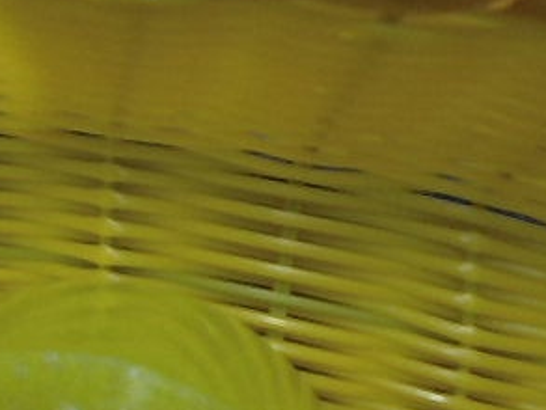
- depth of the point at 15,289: 174 millimeters
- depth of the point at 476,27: 121 millimeters
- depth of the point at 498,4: 116 millimeters
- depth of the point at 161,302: 166 millimeters
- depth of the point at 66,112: 166 millimeters
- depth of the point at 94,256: 175 millimeters
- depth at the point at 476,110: 147 millimeters
